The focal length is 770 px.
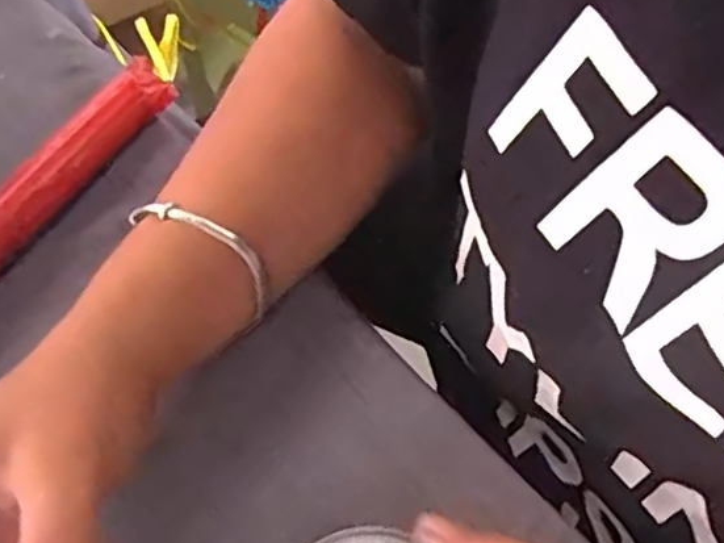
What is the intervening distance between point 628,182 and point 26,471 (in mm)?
205

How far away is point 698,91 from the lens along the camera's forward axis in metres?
0.219

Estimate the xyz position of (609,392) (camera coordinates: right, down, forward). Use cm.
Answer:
(8.1, 4.0, 25.8)

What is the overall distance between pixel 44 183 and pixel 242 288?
0.141 meters

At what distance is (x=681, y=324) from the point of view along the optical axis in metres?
0.229

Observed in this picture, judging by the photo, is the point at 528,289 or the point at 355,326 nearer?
the point at 528,289

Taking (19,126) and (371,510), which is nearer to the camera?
(371,510)

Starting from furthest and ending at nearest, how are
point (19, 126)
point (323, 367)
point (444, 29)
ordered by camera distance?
point (19, 126) → point (323, 367) → point (444, 29)

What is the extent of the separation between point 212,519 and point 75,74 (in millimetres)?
288

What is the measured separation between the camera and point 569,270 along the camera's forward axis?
25.6cm

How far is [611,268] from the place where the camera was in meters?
0.248

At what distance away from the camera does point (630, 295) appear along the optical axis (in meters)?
0.246

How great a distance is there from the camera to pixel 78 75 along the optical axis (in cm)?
46.6

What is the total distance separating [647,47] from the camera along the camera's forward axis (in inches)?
8.88

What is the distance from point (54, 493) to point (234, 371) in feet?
0.422

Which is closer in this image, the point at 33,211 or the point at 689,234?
the point at 689,234

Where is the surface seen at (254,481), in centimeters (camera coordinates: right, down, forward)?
(-4.8, 9.3, 33.8)

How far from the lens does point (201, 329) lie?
0.314 metres

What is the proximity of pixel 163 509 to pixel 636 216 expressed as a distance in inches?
8.74

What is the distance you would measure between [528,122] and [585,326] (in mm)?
70

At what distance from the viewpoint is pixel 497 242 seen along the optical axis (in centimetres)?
29.0

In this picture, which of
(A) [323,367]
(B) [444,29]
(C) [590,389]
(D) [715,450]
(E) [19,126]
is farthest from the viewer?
(E) [19,126]

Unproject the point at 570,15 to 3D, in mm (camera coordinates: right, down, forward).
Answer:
(64, -79, 241)
